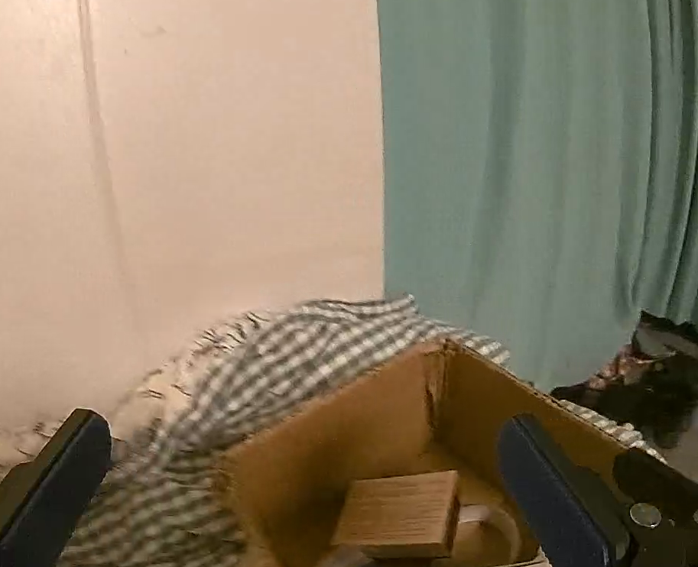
[request] Guess how far the spot at pixel (357, 166) is from the lens. In cm, please. Reply in plain English.
[reply] The spot at pixel (357, 166) has a depth from the camera of 52.5 cm.
[request] Depth of the spot at pixel (626, 468) from the viewer, in cm? Reply in plain English.
[reply] From the lens, the spot at pixel (626, 468) is about 12.8 cm away.
[request] Quick one: depth of the spot at pixel (222, 123), in cm? Reply in plain English.
[reply] Seen from the camera, the spot at pixel (222, 123) lies at a depth of 40.9 cm.
[request] Give me the depth of the spot at pixel (280, 523). In cm, please. Reply in plain English.
[reply] The distance between the lens and the spot at pixel (280, 523) is 31.7 cm.
[request] depth from camera for the spot at pixel (304, 558)
In cm, please. Reply in plain English.
[reply] The spot at pixel (304, 558) is at a depth of 30.6 cm.
[request] depth of the spot at pixel (319, 196)
In cm, please. Reply in plain English.
[reply] From the lens, the spot at pixel (319, 196) is about 50.4 cm away.
